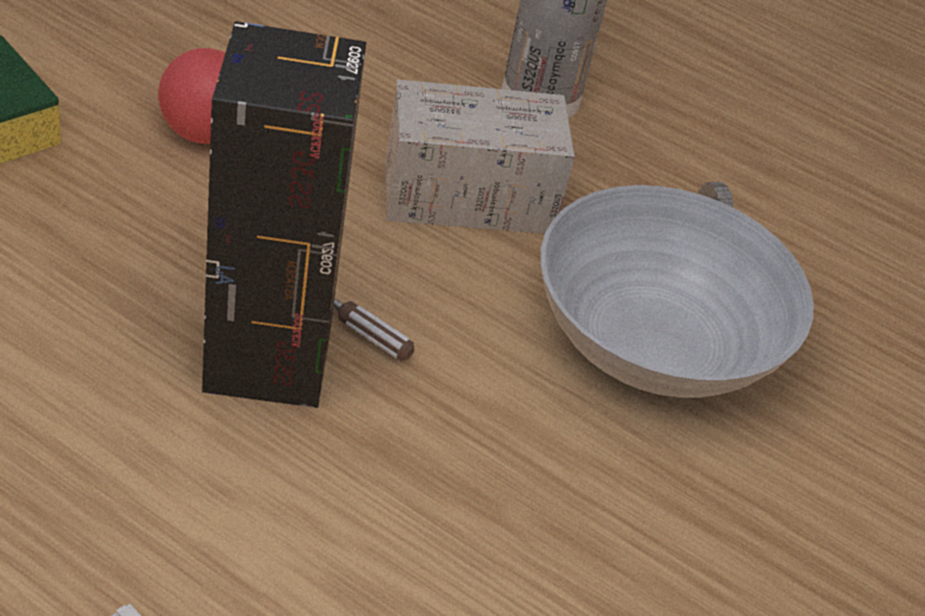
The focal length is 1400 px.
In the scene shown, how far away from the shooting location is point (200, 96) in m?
0.949

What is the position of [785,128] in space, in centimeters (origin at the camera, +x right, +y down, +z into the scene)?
(25.9, -14.4, 112.1)

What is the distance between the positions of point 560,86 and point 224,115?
420 mm

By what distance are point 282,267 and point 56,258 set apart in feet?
0.696

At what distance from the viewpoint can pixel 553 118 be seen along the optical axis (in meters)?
0.960

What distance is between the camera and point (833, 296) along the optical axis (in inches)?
38.75

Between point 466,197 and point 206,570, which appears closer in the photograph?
point 206,570

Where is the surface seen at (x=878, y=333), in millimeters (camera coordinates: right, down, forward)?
(287, 18, 964)

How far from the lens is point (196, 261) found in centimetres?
91.2

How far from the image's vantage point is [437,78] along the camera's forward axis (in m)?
1.097

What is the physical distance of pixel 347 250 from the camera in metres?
0.941

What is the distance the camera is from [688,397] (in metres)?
0.856

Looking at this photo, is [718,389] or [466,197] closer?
[718,389]

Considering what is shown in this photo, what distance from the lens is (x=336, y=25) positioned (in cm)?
112.7

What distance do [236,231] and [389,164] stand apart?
251mm

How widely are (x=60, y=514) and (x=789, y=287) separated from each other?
47.5 cm

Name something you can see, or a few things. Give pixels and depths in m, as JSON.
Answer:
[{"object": "screwdriver", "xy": [375, 330], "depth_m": 0.873}]

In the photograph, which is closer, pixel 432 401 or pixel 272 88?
pixel 272 88
